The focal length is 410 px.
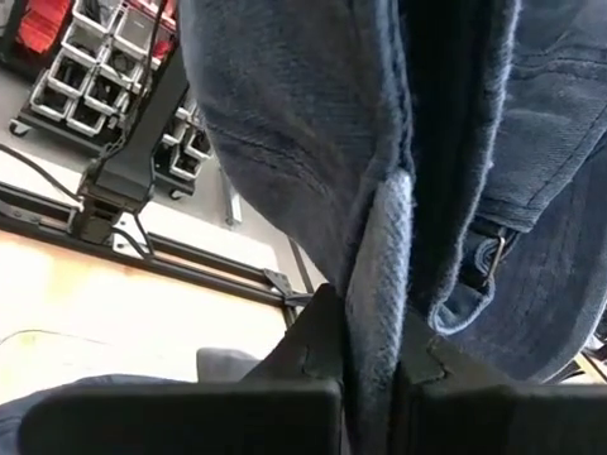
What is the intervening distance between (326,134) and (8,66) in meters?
2.710

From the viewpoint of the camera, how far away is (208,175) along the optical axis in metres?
2.808

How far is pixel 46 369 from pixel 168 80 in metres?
0.363

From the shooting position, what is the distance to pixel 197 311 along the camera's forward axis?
651 millimetres

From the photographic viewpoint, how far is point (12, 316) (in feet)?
1.516

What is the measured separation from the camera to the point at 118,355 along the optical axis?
0.508 meters

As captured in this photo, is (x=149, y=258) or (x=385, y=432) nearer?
(x=385, y=432)

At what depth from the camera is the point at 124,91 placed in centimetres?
200.3

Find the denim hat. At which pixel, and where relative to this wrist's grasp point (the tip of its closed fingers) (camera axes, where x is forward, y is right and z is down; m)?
(378, 291), offset (-0.034, 0.002, -0.007)

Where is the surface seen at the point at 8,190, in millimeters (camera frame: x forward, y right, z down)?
(563, -411, -52)

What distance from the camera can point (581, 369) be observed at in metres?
2.107

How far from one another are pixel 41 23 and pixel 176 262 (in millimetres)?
2119

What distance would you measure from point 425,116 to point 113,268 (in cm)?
61.1

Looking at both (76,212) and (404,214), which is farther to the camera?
(76,212)

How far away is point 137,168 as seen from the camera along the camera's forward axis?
0.540m

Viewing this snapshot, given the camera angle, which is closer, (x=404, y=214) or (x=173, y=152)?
(x=404, y=214)

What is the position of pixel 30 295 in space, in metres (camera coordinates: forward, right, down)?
(0.496, -0.335, 0.083)

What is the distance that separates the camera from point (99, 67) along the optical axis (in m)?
1.899
